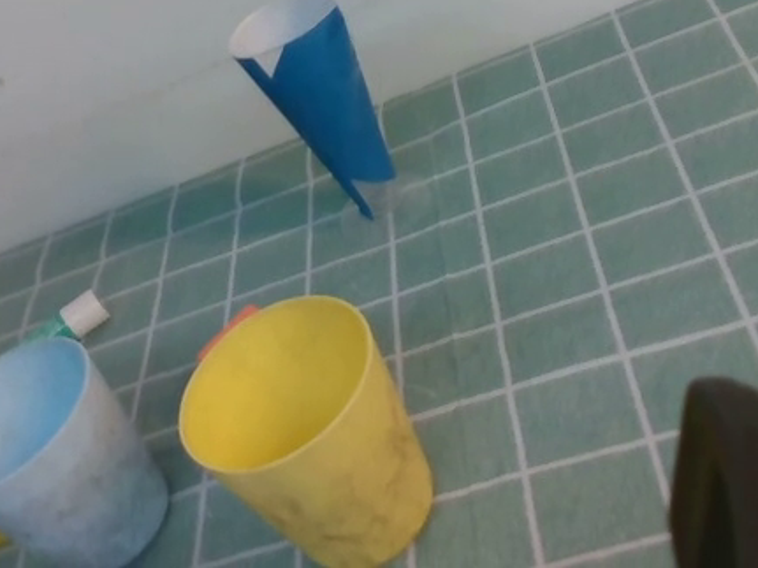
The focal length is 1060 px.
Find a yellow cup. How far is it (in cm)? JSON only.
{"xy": [294, 417], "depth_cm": 42.3}
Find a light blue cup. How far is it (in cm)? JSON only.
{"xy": [32, 405], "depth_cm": 48.7}
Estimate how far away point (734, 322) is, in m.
0.409
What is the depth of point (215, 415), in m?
0.402
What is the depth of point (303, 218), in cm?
58.2
